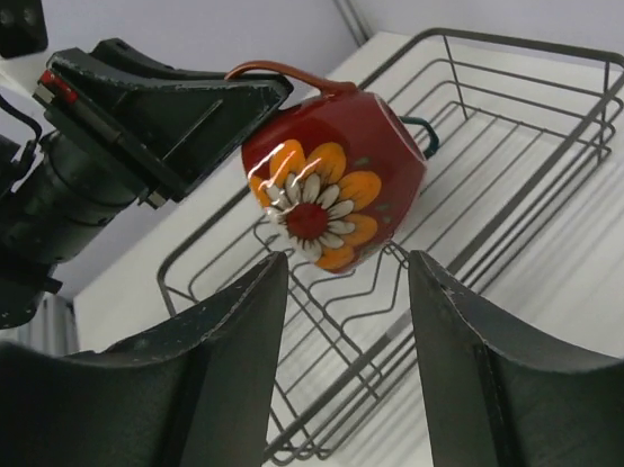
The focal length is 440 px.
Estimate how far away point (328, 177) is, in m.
0.235
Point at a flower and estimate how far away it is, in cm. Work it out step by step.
Pixel: (315, 209)
Opposite edges: (274, 149), (366, 241)
Size in pixels = √((366 − 274)² + (241 − 149)²) = 130 px
Real size ≈ 7.2 cm
Depth = focal length × real size / size in pixels = 440 × 7.2 / 130 = 24.4 cm
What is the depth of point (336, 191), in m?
0.237
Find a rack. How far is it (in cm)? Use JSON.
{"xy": [528, 142], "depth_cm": 47.7}
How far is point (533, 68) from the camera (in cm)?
55.5
